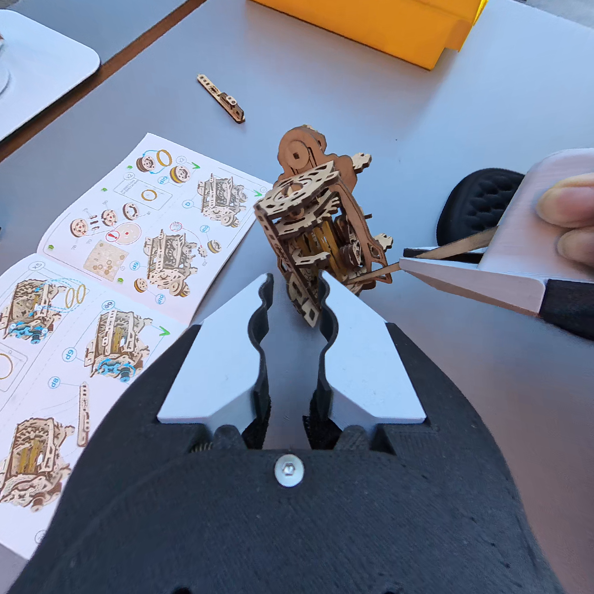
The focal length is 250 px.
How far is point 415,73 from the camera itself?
0.995 feet

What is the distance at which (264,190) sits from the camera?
0.23 metres

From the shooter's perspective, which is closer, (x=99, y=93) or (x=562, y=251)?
(x=562, y=251)

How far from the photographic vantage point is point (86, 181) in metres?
0.23

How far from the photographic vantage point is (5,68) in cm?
25.4

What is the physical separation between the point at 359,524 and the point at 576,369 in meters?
0.26

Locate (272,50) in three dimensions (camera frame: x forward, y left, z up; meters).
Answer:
(0.301, 0.030, 0.297)

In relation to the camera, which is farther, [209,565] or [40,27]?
[40,27]

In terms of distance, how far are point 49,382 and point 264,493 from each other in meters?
0.20

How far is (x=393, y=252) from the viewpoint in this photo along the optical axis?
0.730 feet

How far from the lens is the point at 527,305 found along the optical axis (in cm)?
9.6

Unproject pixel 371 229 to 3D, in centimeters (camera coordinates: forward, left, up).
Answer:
(22.9, -6.8, 6.2)

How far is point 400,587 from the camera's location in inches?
1.47

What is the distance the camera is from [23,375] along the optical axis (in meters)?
0.17

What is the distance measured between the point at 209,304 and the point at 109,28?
371 mm

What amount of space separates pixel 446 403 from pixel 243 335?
0.213 feet

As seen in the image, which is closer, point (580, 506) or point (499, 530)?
point (499, 530)

